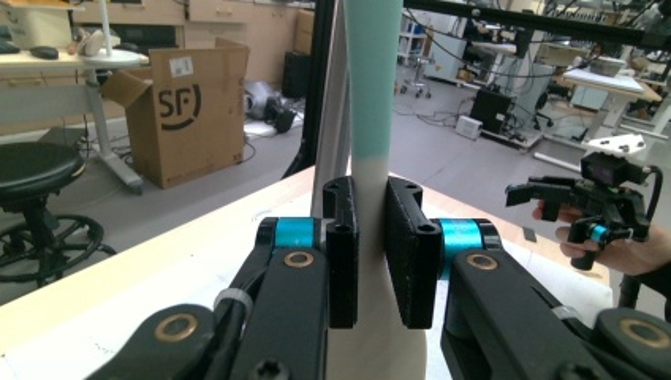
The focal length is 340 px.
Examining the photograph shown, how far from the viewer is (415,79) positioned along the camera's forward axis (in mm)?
4735

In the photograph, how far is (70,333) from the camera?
1.145ft

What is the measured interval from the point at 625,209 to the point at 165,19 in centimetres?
275.9

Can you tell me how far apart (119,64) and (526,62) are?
141.96 inches

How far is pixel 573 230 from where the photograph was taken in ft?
1.146

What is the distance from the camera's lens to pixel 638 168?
373 mm

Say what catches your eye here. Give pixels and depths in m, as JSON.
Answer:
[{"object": "spatula", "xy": [372, 95], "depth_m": 0.085}]

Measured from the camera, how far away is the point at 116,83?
4.973 feet

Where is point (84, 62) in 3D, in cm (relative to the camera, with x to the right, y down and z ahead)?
(-89.6, -45.6, 121.6)

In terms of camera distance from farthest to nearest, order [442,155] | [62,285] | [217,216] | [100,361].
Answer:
1. [442,155]
2. [217,216]
3. [62,285]
4. [100,361]

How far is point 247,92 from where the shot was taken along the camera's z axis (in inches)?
100.62

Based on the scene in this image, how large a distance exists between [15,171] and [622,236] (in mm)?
1301

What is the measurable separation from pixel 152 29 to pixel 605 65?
372.7cm

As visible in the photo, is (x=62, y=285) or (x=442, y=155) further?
(x=442, y=155)

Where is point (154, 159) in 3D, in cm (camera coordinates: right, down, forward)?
(-87.5, -15.0, 165.0)

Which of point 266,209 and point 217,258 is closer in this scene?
point 217,258

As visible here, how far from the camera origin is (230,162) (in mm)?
2003

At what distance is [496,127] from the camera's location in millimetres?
3135
